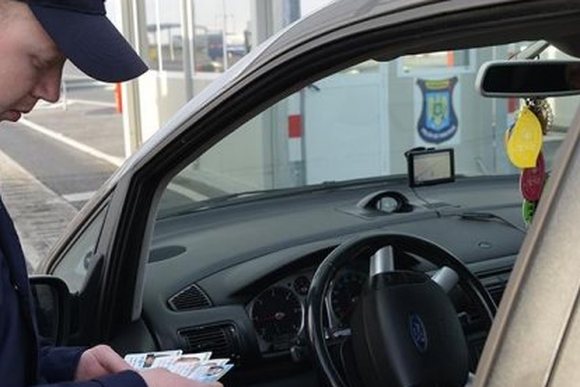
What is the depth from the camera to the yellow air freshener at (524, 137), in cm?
154.5
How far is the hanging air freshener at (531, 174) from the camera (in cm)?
193.8
